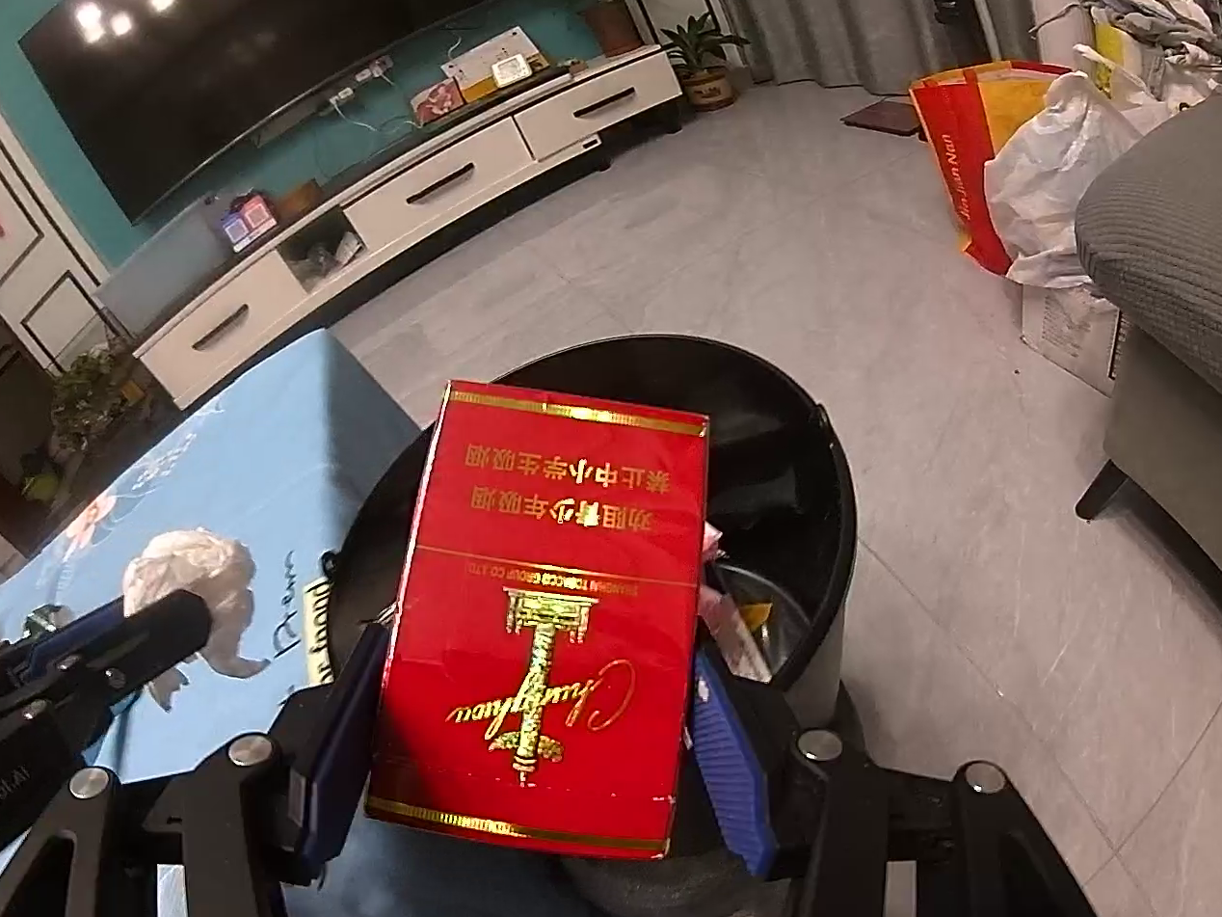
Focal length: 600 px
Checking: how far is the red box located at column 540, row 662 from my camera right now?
10.1 cm
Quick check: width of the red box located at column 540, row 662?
5.4 cm
